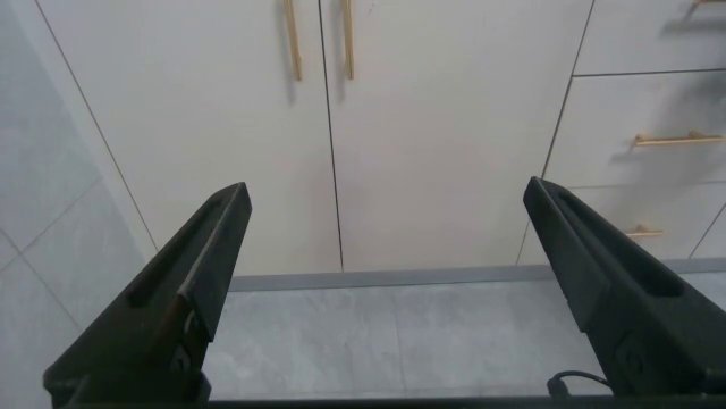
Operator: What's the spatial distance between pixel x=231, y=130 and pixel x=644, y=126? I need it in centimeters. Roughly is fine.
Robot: 75 cm
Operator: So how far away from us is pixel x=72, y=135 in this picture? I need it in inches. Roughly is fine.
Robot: 24 in
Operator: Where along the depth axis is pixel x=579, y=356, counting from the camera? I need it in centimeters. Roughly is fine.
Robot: 82 cm
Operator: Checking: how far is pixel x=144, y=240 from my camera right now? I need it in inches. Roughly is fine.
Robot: 31 in
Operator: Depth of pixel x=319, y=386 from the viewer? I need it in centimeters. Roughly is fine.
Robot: 79 cm
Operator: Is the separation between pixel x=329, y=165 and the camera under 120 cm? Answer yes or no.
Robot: Yes
